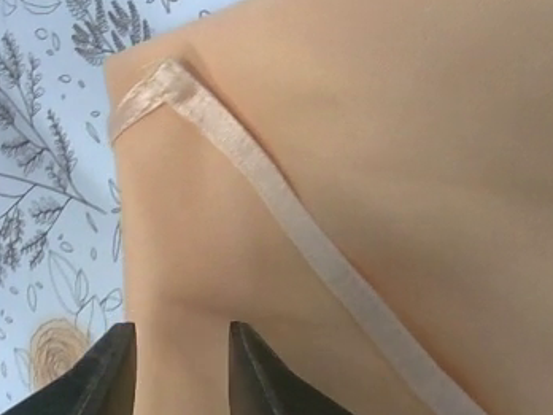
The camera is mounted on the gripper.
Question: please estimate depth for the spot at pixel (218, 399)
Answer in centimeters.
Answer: approx. 16.7 cm

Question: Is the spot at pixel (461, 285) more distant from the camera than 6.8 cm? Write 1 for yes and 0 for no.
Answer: 1

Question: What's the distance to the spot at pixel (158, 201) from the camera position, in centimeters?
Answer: approx. 17.0 cm

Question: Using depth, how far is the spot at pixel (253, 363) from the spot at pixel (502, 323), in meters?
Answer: approx. 0.062 m

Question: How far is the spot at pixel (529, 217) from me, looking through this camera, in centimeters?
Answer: approx. 14.1 cm

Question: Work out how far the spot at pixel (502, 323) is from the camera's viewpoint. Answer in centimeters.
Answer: approx. 14.4 cm

